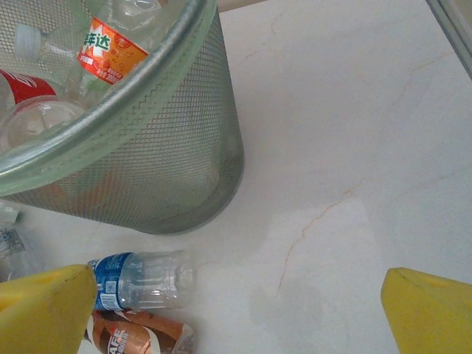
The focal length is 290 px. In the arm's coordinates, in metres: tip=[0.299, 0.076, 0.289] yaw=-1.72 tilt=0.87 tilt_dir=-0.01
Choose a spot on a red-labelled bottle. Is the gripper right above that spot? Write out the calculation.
Red-labelled bottle: pixel (22, 85)
Where the gripper would land: (275, 291)
Gap right in the picture ≈ -0.193 m
Gap up in the picture ≈ 0.157 m
Picture right, in the arm's axes = (cos(yaw), sin(yaw)) = (cos(-1.72), sin(-1.72)) = (-0.149, -0.989)
Picture up, in the arm's axes = (-sin(yaw), cos(yaw)) = (0.989, -0.149)
Move = gap right * picture right + gap up * picture up = -0.193 * (-0.149, -0.989) + 0.157 * (0.989, -0.149) = (0.184, 0.167) m
Goal = tip + move = (0.299, 0.076) + (0.184, 0.167) = (0.483, 0.243) m
Distance to move = sqrt(0.184^2 + 0.167^2) = 0.248 m
Lined up (within 0.02 m)? 0.248 >= 0.02, so no
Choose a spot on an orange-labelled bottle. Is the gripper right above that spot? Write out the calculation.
Orange-labelled bottle: pixel (110, 48)
Where the gripper would land: (275, 291)
Gap right in the picture ≈ -0.120 m
Gap up in the picture ≈ 0.188 m
Picture right, in the arm's axes = (cos(yaw), sin(yaw)) = (cos(-1.72), sin(-1.72)) = (-0.149, -0.989)
Picture up, in the arm's axes = (-sin(yaw), cos(yaw)) = (0.989, -0.149)
Move = gap right * picture right + gap up * picture up = -0.120 * (-0.149, -0.989) + 0.188 * (0.989, -0.149) = (0.204, 0.091) m
Goal = tip + move = (0.299, 0.076) + (0.204, 0.091) = (0.503, 0.167) m
Distance to move = sqrt(0.204^2 + 0.091^2) = 0.223 m
Lined up (within 0.02 m)? 0.223 >= 0.02, so no
